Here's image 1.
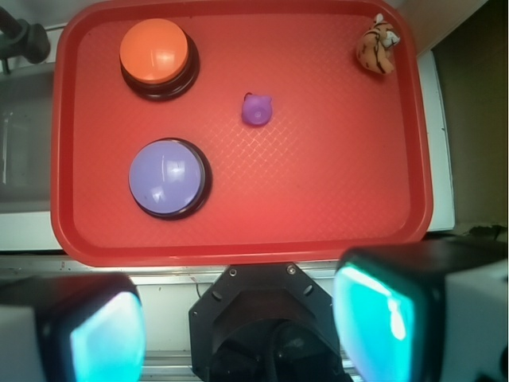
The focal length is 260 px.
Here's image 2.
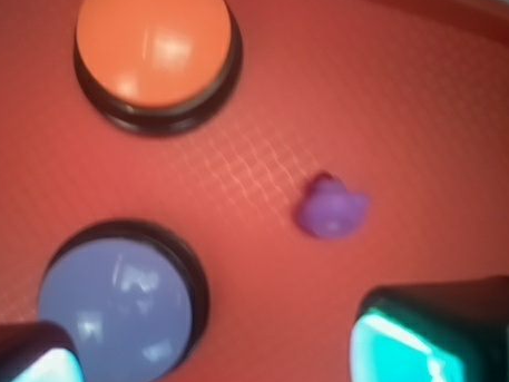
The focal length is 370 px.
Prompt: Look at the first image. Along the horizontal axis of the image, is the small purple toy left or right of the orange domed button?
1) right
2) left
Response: 1) right

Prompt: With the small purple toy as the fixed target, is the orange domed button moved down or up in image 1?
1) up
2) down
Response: 2) down

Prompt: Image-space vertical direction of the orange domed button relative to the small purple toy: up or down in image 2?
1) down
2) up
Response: 2) up

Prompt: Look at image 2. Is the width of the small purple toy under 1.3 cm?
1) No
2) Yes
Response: 1) No

